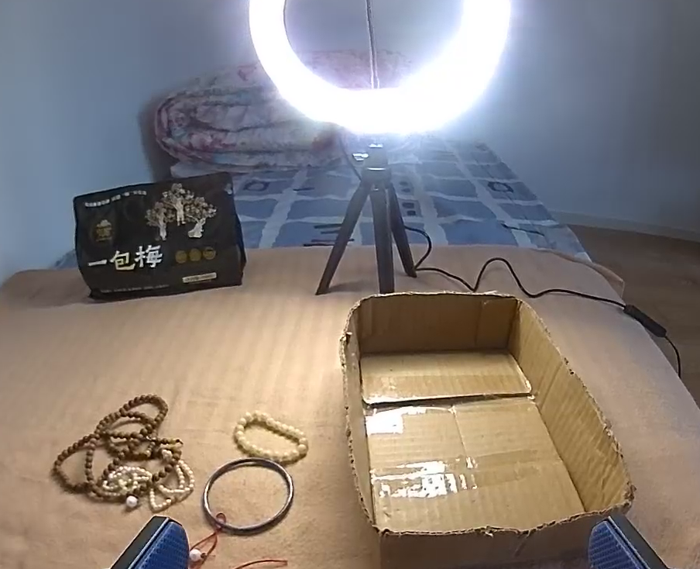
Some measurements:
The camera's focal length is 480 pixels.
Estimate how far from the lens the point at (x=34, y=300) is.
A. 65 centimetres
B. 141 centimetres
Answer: A. 65 centimetres
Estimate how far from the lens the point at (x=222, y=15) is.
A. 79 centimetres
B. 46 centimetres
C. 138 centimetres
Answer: C. 138 centimetres
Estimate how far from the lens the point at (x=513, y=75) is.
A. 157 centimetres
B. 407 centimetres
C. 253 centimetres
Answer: A. 157 centimetres
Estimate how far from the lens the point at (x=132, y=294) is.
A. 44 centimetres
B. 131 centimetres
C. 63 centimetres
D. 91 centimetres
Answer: C. 63 centimetres
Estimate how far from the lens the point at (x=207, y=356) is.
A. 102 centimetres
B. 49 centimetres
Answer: B. 49 centimetres
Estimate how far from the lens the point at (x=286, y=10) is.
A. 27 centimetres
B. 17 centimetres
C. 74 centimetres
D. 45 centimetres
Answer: D. 45 centimetres
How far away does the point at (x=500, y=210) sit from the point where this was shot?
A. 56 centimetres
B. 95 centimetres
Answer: B. 95 centimetres
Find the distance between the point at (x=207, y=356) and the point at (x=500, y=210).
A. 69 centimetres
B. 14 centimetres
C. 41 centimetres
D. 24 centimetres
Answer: A. 69 centimetres
